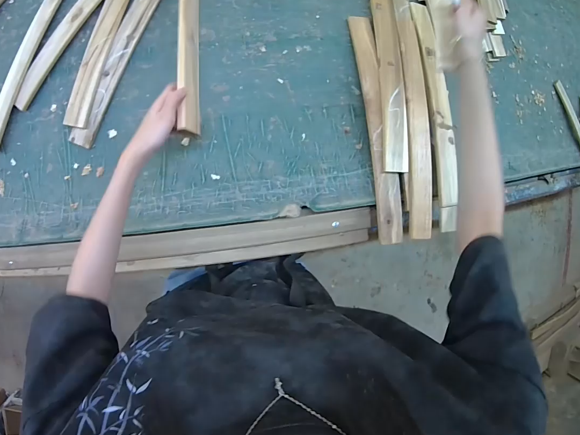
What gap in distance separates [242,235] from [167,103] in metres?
0.25

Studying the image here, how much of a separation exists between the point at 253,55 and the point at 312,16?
141mm

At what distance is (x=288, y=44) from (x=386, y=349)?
0.50m

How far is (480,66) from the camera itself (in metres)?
0.32

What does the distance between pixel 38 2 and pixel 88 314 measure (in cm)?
59.8

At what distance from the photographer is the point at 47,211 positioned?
1.447 ft

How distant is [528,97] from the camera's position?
671 millimetres

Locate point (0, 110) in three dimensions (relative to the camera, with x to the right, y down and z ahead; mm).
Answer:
(-504, -184, 391)

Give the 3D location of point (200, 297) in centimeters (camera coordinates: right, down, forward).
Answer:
(-9.2, 8.6, 33.2)

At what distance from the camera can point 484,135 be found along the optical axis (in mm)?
324

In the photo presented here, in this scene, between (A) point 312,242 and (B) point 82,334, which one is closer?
(B) point 82,334

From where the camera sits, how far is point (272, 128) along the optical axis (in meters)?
0.53

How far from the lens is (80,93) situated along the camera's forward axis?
43.2cm

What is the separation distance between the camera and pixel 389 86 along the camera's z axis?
52.5 cm

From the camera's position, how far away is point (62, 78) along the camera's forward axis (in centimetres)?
43.7

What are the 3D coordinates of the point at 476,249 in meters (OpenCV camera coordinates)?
(0.189, 0.035, 0.294)

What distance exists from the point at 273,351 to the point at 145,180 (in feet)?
1.25

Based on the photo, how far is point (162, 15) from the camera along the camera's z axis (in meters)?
0.46

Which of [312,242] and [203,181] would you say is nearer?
[203,181]

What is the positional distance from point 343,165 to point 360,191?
52 mm
